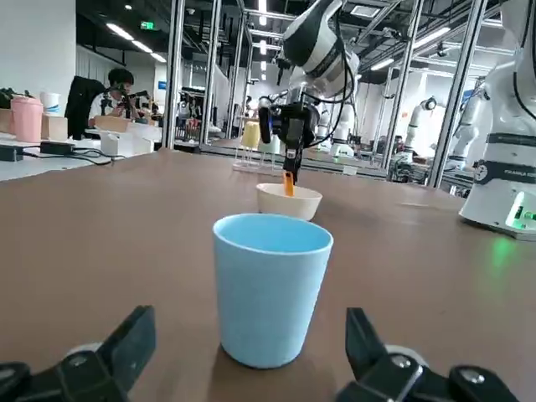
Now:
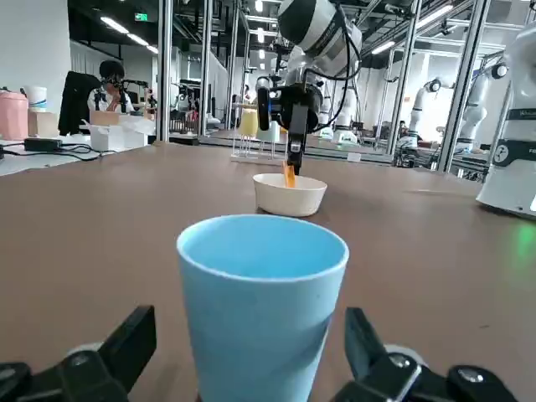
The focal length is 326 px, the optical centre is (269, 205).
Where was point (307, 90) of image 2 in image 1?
[305, 109]
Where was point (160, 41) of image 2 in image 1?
[170, 53]
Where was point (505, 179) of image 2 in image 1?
[484, 196]
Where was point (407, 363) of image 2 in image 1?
on the gripper
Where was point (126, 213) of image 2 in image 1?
[144, 214]
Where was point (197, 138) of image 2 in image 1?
[198, 146]
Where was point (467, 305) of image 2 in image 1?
[435, 299]
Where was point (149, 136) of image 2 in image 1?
[155, 143]
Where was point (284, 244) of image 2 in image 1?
[288, 239]
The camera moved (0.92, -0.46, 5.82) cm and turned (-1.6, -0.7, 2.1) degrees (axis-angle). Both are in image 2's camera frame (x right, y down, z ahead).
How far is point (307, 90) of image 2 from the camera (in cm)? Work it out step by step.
In image 1: (305, 109)
Lens distortion: small
Corrected for the turn = (305, 109) rotated by (1.6, 0.7, -2.1) degrees = (306, 98)
Parallax in y = 98 - 90 = 8 px, too small to triangulate
Estimated depth ≈ 60.3 cm
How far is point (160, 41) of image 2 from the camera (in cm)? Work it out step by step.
In image 1: (170, 53)
Lens distortion: small
Corrected for the turn = (170, 53) rotated by (1.6, 0.7, -2.1) degrees = (167, 46)
Parallax in x = 167 - 160 = 7 px, too small to triangulate
Estimated depth ≈ 121.9 cm
